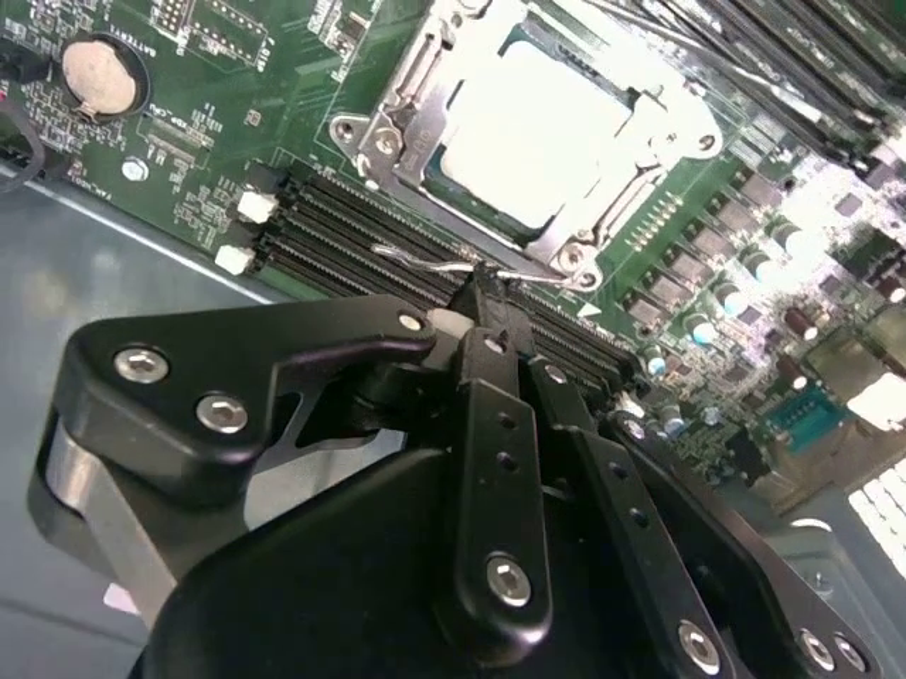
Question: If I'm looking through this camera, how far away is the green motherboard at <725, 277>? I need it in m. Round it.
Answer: 0.19 m

